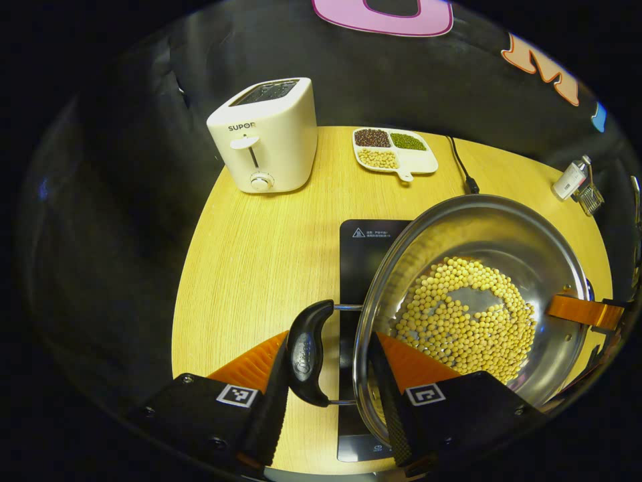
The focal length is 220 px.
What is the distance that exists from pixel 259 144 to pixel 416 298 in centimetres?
28.0

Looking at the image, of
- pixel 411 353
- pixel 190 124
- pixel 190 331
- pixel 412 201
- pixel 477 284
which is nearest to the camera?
pixel 411 353

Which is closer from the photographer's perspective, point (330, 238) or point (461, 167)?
point (330, 238)

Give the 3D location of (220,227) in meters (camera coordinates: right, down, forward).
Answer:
(-0.166, -0.027, 0.325)

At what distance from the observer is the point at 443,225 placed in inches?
6.25

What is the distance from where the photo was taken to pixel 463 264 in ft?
0.611

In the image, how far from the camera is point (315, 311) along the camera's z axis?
0.424ft

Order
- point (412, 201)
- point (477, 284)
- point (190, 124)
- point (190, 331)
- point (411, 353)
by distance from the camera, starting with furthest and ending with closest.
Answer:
point (190, 124), point (412, 201), point (190, 331), point (477, 284), point (411, 353)

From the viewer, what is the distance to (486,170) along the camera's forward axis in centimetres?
35.9

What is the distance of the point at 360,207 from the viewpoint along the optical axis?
0.325 meters

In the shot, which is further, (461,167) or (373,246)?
(461,167)

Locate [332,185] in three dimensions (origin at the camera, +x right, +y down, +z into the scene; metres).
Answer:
(0.018, -0.108, 0.351)

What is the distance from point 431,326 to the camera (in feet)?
0.544

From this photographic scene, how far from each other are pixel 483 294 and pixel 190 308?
0.380 meters

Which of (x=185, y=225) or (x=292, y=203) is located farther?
(x=185, y=225)

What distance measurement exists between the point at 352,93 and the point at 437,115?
0.657 feet

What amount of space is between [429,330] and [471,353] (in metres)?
0.061

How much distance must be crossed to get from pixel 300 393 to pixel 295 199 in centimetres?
30.5

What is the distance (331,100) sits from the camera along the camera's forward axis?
37.1cm

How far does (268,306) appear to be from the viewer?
0.845 feet

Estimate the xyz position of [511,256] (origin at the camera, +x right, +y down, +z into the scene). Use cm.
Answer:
(22.0, 1.8, 17.4)

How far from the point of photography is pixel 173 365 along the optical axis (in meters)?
0.212

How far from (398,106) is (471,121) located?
0.189 m
